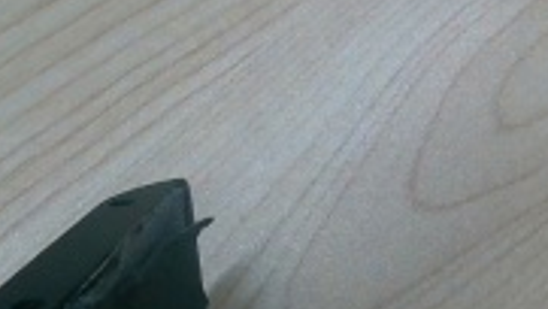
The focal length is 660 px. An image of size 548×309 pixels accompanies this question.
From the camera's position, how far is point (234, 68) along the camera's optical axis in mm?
150

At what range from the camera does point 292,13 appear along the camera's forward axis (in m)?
0.154

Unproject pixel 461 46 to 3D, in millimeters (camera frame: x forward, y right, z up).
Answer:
(143, 42, 24)

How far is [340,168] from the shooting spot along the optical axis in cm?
13.5

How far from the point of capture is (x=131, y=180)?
14.1cm

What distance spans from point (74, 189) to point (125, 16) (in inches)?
1.67

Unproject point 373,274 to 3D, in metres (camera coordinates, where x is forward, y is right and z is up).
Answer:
(0.123, 0.019, -0.023)

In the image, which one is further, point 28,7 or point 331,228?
point 28,7

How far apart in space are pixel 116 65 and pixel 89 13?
16 millimetres

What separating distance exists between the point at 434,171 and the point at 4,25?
101 millimetres

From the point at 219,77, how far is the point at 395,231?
0.170 ft

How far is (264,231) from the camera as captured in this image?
0.428 feet

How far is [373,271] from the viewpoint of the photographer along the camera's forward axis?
123mm

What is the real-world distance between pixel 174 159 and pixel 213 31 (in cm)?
3.2

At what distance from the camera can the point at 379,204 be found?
0.426 feet

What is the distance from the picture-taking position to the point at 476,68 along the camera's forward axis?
141 millimetres

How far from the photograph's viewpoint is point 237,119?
0.144 metres

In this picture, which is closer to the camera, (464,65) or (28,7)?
(464,65)

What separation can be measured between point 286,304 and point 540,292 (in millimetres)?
48

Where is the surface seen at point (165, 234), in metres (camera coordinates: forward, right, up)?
(0.096, -0.015, -0.011)
